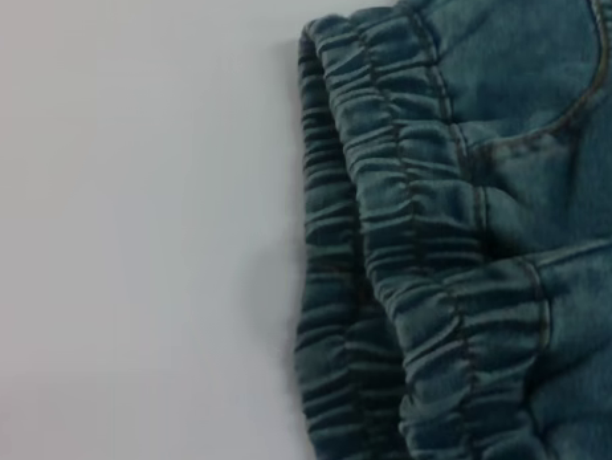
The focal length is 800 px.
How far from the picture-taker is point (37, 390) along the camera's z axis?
26.9cm

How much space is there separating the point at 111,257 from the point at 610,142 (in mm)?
183

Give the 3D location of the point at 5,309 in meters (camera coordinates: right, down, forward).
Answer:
(-0.101, 0.027, 0.281)

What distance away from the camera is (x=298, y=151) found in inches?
11.84

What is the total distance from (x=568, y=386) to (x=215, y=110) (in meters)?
0.16

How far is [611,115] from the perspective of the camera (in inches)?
11.63

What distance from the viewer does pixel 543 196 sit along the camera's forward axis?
11.04 inches

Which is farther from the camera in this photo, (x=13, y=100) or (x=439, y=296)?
(x=13, y=100)

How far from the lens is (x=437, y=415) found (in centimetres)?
23.8

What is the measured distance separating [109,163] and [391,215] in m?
0.11

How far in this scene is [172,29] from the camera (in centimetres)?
32.6

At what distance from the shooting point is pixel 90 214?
29.4 centimetres

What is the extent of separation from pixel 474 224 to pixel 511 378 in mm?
54

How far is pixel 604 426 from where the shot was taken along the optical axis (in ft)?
0.81

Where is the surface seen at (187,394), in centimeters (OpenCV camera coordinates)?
(-3.8, 5.3, 26.5)

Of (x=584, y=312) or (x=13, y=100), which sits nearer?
(x=584, y=312)

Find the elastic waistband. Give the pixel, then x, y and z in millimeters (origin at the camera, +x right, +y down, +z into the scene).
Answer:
(404, 264), at (32, 11, 264)
